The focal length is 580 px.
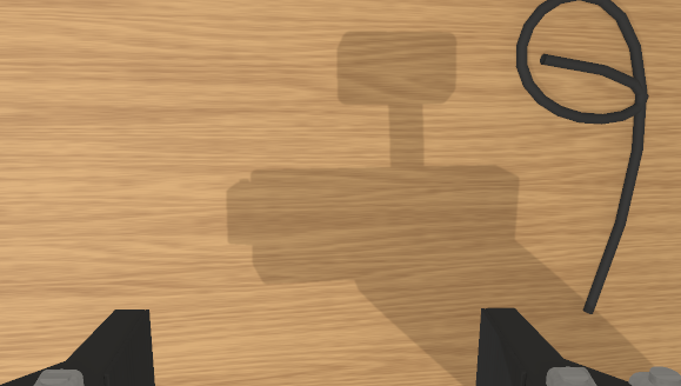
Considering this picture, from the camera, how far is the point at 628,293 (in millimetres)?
407

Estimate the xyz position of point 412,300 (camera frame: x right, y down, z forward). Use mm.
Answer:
(46, 69, 372)

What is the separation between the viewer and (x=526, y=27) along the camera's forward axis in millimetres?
344

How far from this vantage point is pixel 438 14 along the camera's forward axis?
13.24 inches

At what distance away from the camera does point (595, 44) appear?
362 millimetres

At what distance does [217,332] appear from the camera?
348 mm

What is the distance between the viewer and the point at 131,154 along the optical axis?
1.035ft

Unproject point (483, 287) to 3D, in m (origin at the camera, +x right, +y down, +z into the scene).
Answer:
(0.093, 0.062, 0.381)

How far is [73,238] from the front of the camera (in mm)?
318

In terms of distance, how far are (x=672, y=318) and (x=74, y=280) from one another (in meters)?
0.40

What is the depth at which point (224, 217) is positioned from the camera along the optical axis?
0.33m

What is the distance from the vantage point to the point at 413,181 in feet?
1.16

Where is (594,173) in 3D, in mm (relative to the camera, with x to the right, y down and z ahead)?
(165, -13, 381)
